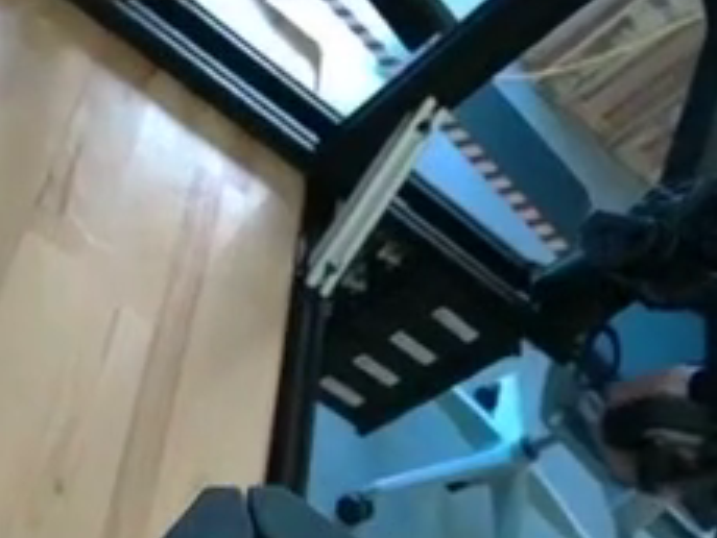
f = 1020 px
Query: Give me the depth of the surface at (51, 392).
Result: It's about 0.51 meters away.
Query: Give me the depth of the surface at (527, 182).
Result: It's about 3.39 meters away.
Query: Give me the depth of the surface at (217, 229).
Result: It's about 0.68 meters away.
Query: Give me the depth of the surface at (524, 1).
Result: It's about 0.69 meters away.
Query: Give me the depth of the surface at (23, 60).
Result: It's about 0.63 meters away.
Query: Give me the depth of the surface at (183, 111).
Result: It's about 0.72 meters away.
